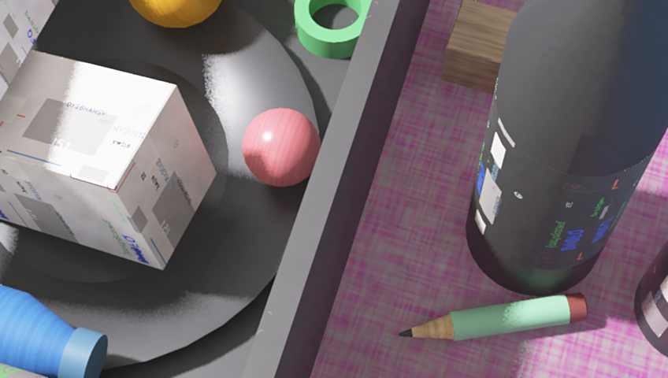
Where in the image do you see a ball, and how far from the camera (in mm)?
[281,147], 579 mm

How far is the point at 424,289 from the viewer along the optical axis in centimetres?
60.3

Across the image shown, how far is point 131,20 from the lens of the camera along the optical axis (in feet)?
2.185

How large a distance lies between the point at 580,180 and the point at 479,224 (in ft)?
0.361

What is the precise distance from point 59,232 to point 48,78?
0.284ft

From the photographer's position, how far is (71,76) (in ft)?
1.816

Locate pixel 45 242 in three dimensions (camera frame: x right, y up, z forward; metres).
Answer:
(-0.161, -0.030, 0.613)

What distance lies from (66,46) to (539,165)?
0.324 meters

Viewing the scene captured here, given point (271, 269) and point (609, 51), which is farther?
point (271, 269)

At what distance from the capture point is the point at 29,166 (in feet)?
1.738

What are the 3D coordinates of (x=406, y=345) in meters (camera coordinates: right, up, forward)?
(0.039, -0.084, 0.590)

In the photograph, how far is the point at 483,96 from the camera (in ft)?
2.147

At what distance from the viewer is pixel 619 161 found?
17.87 inches

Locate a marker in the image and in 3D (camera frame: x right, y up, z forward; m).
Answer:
[505, 318], at (0.090, -0.068, 0.580)

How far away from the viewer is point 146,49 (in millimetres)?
662

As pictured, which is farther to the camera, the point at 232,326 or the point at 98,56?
the point at 98,56

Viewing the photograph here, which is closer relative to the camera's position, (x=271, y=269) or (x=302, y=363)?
(x=302, y=363)

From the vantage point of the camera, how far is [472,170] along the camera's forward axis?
2.079 feet

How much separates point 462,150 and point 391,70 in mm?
84
